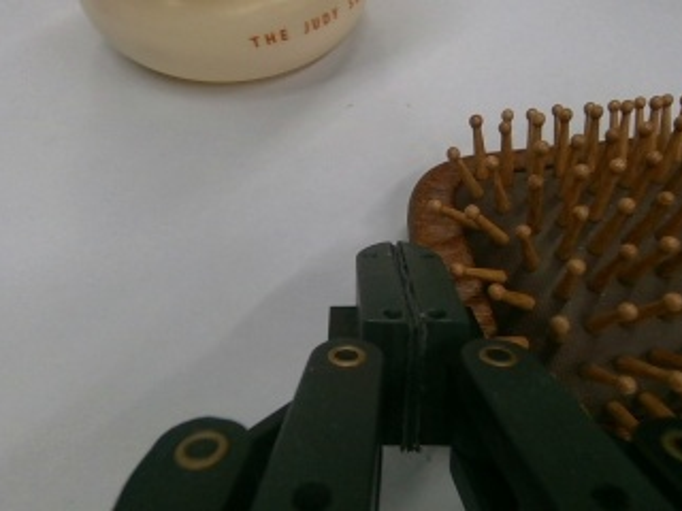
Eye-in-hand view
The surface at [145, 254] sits 12.5 centimetres from the camera.
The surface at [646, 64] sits 17.3 centimetres from the camera.
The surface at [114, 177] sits 13.8 centimetres from the camera.
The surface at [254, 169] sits 14.1 centimetres from the camera.
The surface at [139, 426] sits 10.1 centimetres from the camera.
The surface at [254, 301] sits 11.8 centimetres from the camera.
